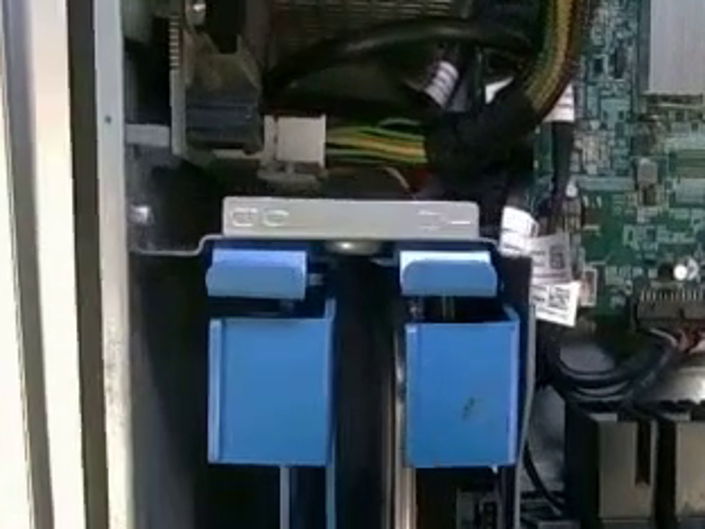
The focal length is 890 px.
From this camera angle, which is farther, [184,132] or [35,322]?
[35,322]

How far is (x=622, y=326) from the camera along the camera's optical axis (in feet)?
0.978

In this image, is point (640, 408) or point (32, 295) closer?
point (640, 408)

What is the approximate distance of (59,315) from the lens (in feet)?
1.060

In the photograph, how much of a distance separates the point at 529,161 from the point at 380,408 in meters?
0.100

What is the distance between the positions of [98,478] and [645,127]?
21.8cm

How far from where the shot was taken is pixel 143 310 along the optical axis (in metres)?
0.153

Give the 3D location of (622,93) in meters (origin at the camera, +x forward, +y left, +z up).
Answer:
(0.293, -0.090, 0.057)

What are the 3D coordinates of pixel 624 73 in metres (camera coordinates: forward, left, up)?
(0.293, -0.091, 0.063)

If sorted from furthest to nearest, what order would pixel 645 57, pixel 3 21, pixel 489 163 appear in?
1. pixel 3 21
2. pixel 645 57
3. pixel 489 163

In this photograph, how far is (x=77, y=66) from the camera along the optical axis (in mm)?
144

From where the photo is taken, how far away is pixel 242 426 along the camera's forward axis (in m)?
0.158

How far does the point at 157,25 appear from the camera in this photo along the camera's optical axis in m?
0.172

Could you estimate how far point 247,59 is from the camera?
20.3 cm

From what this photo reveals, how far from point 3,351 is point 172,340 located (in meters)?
0.181

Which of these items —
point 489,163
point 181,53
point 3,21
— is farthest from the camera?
point 3,21

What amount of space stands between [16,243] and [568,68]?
0.662ft

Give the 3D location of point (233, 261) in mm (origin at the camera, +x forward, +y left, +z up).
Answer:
(153, 20, 0)

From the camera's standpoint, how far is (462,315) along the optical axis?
0.527 ft

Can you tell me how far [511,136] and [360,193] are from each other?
0.135 ft

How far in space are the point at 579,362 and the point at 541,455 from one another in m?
0.035

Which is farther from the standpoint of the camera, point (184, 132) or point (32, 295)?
point (32, 295)

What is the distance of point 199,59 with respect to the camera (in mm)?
184
